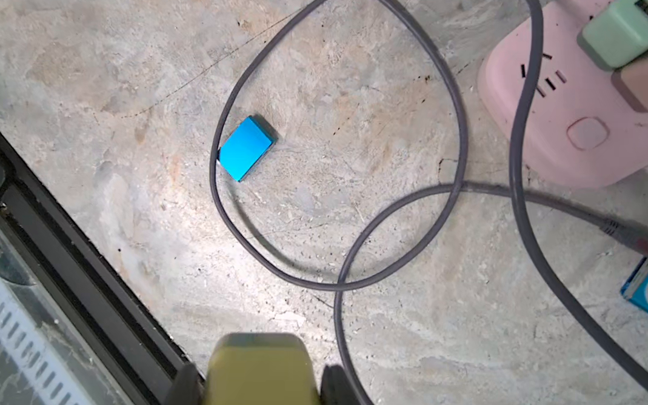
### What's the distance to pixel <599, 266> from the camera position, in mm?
about 289 millimeters

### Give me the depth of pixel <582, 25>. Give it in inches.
about 10.0 inches

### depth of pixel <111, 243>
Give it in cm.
about 32.7 centimeters

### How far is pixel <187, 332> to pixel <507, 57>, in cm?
about 28.7 centimeters

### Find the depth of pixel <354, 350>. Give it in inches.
about 12.1 inches

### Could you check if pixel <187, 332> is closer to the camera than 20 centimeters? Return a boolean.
false

